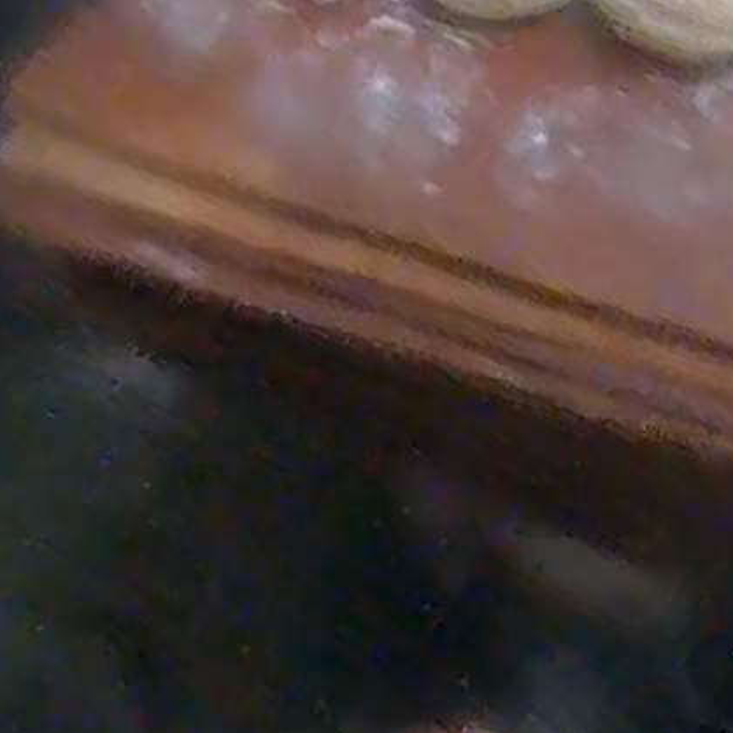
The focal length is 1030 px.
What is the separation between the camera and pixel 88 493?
0.370 meters

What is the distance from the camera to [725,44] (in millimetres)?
412

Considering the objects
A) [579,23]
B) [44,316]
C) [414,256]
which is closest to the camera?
[44,316]

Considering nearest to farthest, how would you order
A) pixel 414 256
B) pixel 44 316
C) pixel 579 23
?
pixel 44 316 → pixel 414 256 → pixel 579 23

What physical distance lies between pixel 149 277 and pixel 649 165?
0.649 feet

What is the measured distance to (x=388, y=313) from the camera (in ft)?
1.259

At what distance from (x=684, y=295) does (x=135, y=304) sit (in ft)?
0.644

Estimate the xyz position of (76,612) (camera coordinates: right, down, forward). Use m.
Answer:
(-0.102, 0.086, 0.372)

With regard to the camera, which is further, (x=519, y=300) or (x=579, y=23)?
(x=579, y=23)

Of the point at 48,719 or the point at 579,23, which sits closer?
the point at 48,719

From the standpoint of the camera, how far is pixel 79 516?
1.212 ft

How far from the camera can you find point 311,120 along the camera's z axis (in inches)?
16.19

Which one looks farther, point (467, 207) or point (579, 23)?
point (579, 23)

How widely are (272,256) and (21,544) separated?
0.133m

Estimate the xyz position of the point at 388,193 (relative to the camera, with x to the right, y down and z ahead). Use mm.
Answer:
(8, -66, 392)

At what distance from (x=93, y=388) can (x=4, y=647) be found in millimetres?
93

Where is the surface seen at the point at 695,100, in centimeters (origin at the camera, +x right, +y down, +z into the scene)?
(13.6, -11.0, 41.9)

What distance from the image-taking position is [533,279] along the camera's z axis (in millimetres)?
381

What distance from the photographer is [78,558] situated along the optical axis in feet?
1.216

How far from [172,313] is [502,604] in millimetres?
166

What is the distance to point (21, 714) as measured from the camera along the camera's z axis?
367 millimetres

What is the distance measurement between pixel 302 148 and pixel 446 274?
3.05 inches

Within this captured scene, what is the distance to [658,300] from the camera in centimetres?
37.2
